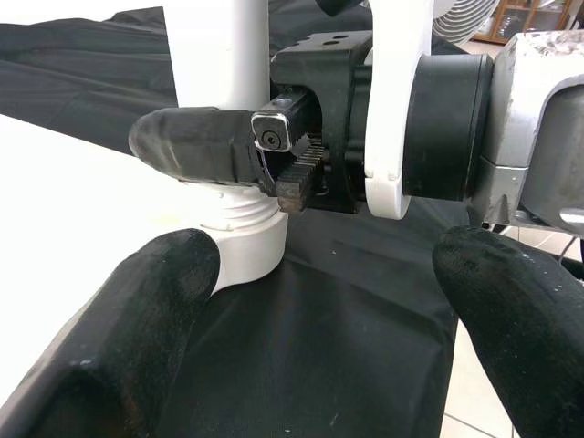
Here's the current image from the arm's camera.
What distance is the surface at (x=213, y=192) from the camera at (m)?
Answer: 0.147 meters
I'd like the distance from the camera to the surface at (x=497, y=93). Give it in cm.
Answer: 9.2 centimeters
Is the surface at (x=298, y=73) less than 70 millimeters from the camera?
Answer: no
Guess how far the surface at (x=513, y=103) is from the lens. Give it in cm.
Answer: 8.5 centimeters
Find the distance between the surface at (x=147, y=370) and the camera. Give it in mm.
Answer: 61 millimeters
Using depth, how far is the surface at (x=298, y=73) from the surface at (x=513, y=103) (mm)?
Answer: 58 millimeters
